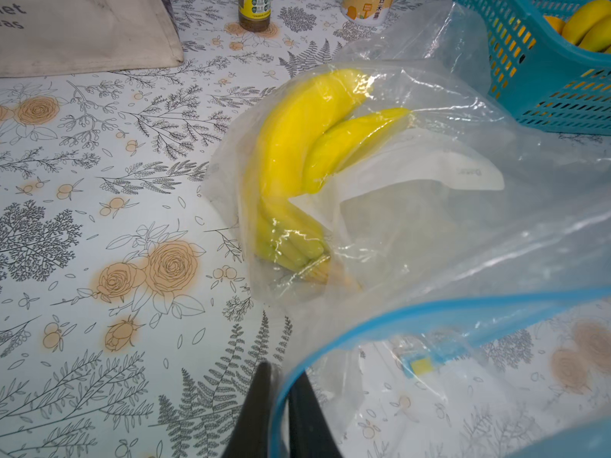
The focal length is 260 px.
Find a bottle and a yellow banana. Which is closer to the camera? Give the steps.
Bottle: at (257, 20), depth ≈ 34.6 cm
Yellow banana: at (578, 20), depth ≈ 30.6 cm
Comparison: 30.6 < 34.6
Answer: yellow banana
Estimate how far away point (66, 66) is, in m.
0.286
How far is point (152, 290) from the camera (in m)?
0.202
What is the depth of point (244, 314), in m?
0.201
